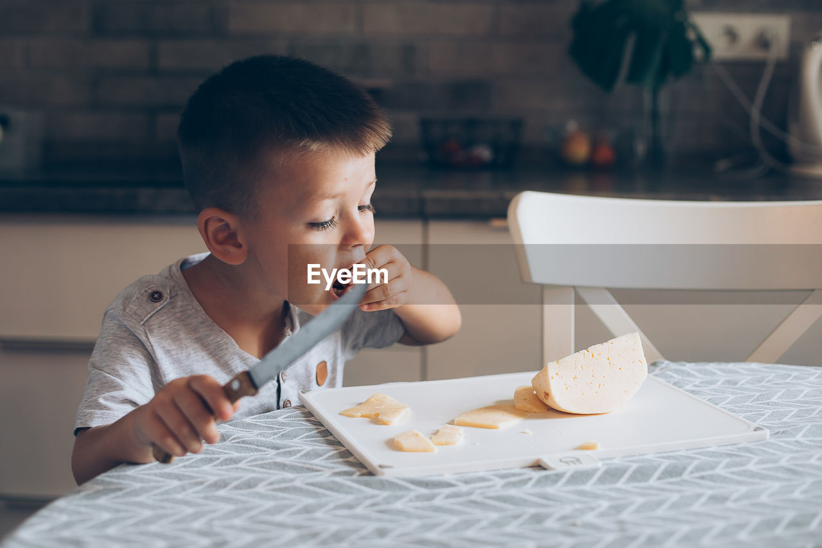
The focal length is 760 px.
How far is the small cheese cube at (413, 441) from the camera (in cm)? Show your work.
Opposite edges: (393, 444), (433, 444)
True size ~ 2.9 cm
Size in pixels = 433 - 393 = 40 px
Depth = focal length * true size / size in pixels = 760 * 2.9 / 40 = 55.1 cm
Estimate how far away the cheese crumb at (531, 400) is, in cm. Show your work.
Opposite edges: (515, 407), (548, 407)
True size ~ 2.7 cm
Size in pixels = 548 - 515 = 33 px
Depth = focal length * true size / size in pixels = 760 * 2.7 / 33 = 62.2 cm
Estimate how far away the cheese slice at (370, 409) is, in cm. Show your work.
Opposite edges: (340, 414), (409, 407)
True size ~ 5.5 cm
Size in pixels = sqrt((409 - 340)**2 + (414 - 407)**2) = 69 px
Depth = focal length * true size / size in pixels = 760 * 5.5 / 69 = 60.6 cm
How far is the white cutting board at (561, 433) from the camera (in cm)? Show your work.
Opposite edges: (300, 395), (768, 433)
True size ~ 35.6 cm
Size in pixels = sqrt((768 - 300)**2 + (433 - 395)**2) = 470 px
Depth = focal length * true size / size in pixels = 760 * 35.6 / 470 = 57.6 cm
